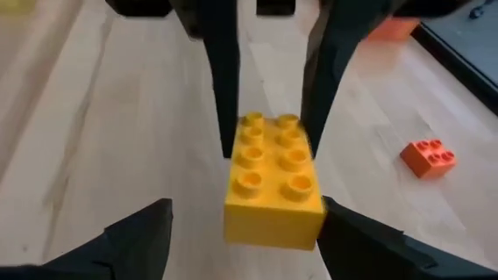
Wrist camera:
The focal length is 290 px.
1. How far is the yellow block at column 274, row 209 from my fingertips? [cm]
2
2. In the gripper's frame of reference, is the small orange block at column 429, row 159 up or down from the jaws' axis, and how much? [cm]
down: 4
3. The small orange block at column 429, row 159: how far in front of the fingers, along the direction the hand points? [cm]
15
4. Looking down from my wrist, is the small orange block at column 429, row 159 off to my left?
No
